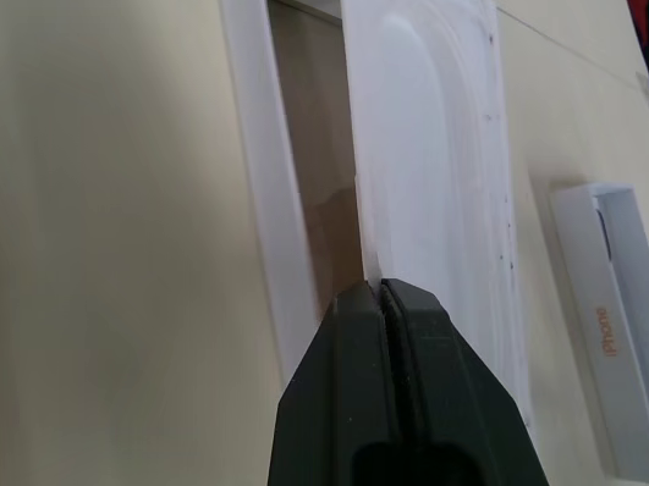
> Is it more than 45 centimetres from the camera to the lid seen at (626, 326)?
no
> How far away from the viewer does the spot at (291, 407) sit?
Roughly 6.4 centimetres.
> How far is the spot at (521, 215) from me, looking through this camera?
28.0 centimetres or so.
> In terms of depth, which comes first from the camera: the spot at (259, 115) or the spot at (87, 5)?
The spot at (87, 5) is closest.
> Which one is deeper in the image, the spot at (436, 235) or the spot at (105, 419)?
The spot at (436, 235) is further away.
